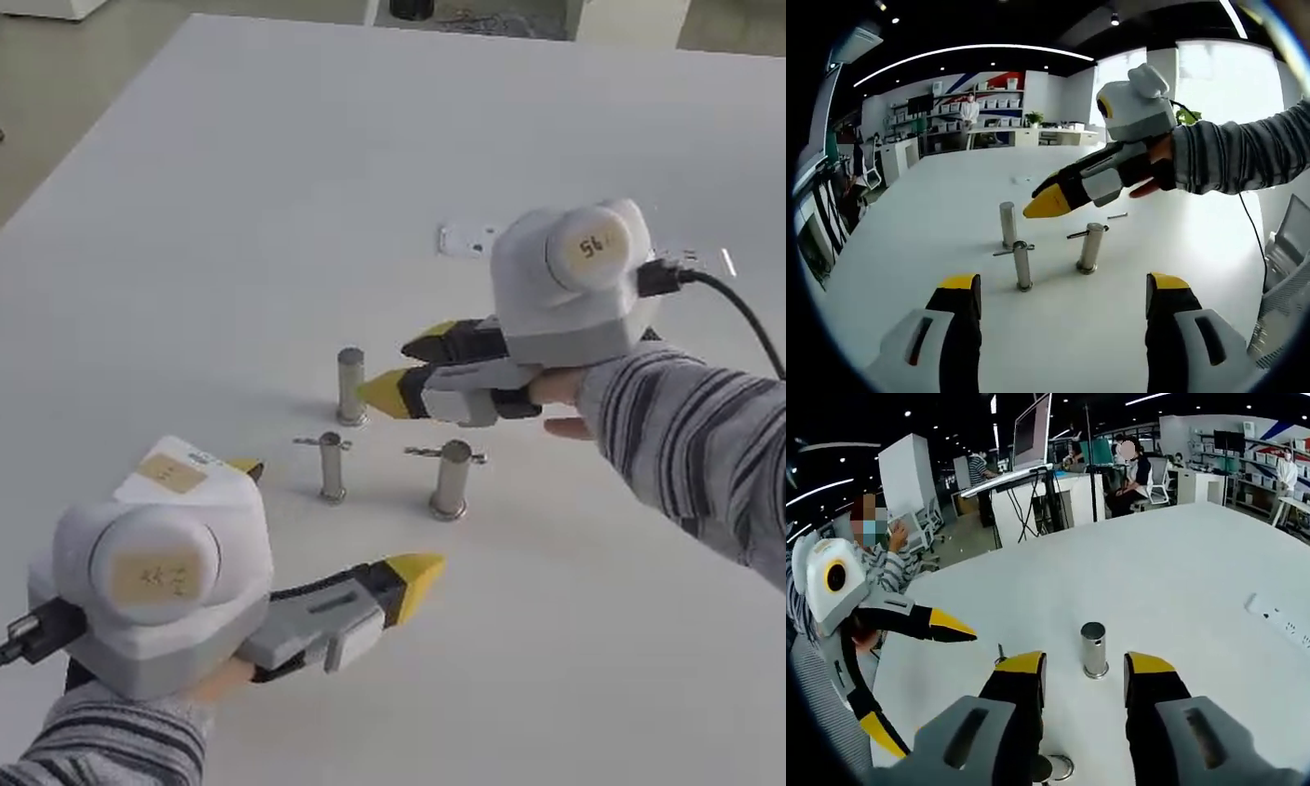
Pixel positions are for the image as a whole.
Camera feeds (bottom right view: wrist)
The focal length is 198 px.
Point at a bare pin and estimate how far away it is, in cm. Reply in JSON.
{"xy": [1094, 648], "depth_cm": 14.4}
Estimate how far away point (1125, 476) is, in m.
2.16
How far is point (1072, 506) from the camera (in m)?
2.02
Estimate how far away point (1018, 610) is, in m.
0.27
